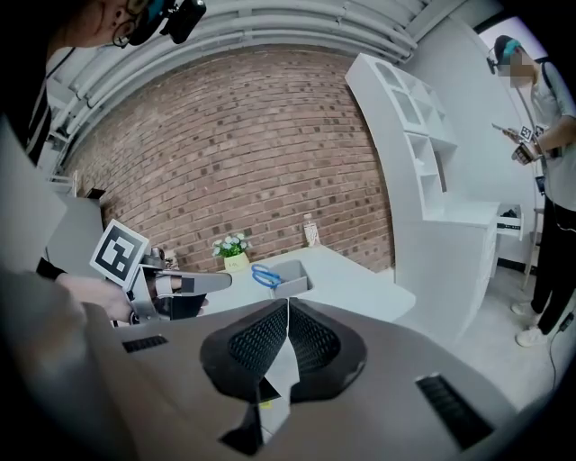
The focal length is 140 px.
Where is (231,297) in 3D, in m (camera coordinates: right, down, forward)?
(-0.190, 0.218, 0.405)

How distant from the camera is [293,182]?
0.75 m

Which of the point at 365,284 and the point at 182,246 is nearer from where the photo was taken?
the point at 365,284

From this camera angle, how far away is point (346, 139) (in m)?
0.77

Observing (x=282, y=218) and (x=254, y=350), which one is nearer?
(x=254, y=350)

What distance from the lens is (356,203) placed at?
82.5 cm

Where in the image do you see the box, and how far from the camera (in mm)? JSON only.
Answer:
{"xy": [296, 273], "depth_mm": 356}

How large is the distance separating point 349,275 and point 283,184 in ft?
1.93

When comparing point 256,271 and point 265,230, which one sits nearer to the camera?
point 256,271

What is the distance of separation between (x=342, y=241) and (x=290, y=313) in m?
0.81

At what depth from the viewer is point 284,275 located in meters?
0.35

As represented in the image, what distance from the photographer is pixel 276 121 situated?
2.290ft

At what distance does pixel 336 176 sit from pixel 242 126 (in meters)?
0.65

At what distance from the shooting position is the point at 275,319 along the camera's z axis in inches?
3.29

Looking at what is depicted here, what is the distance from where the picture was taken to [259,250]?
0.77 m

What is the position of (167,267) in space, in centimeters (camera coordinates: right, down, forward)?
(-67.5, 20.1, 59.6)

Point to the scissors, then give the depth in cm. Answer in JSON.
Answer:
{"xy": [266, 275], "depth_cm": 29.9}

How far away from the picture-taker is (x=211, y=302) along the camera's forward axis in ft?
1.30

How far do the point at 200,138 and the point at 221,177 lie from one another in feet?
1.02
